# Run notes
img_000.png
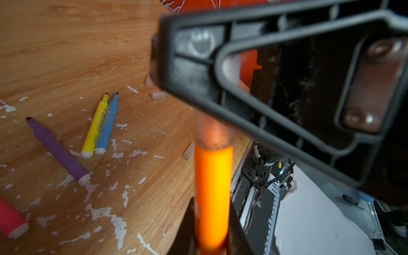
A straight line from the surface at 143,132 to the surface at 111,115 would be 6 cm long.
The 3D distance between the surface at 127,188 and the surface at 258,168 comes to 29 cm.
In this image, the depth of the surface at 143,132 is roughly 28 cm.
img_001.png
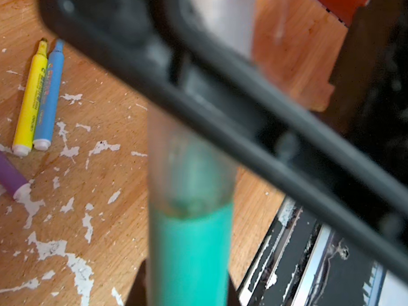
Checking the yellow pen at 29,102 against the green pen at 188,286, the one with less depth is the green pen.
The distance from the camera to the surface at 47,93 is 27 cm.
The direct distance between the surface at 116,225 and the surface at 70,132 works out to 9 cm.
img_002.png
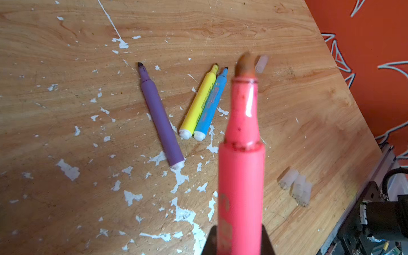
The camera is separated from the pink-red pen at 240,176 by 5 cm.
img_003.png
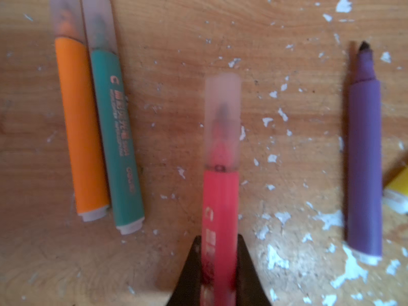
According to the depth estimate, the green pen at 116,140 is 10 cm from the camera.
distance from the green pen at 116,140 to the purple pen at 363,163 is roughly 14 cm
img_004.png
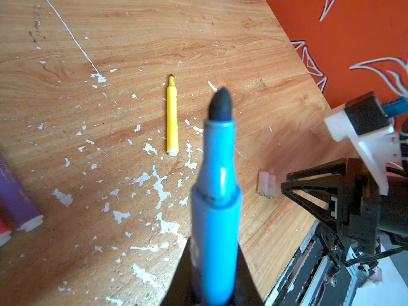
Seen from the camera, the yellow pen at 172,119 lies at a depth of 24 cm.
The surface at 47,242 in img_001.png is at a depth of 25 cm.
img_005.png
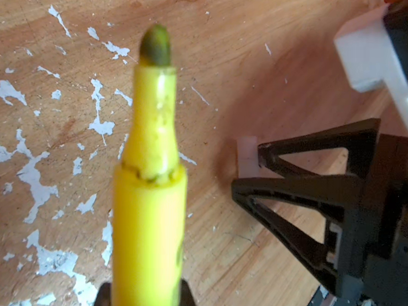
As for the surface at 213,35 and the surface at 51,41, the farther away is the surface at 213,35.
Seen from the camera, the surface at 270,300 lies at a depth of 26 cm.
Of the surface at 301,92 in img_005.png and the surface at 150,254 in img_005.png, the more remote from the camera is the surface at 301,92 in img_005.png.
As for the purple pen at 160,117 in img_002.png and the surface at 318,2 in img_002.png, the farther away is the surface at 318,2 in img_002.png.
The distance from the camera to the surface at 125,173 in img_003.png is 10 cm.
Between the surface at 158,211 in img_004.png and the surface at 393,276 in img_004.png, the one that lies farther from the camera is the surface at 393,276 in img_004.png.
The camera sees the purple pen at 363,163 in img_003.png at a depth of 9 cm.
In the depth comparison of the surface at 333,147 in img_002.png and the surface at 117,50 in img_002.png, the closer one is the surface at 117,50 in img_002.png.
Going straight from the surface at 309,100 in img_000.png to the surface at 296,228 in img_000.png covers 41 cm.
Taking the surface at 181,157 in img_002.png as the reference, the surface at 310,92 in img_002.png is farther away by 17 cm.
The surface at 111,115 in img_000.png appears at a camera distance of 26 cm.
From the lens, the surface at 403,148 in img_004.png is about 16 cm away.
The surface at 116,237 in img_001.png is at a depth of 27 cm.
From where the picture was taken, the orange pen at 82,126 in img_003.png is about 10 cm away.
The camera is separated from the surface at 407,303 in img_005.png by 18 cm.
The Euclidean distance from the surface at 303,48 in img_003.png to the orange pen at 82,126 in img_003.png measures 14 cm.
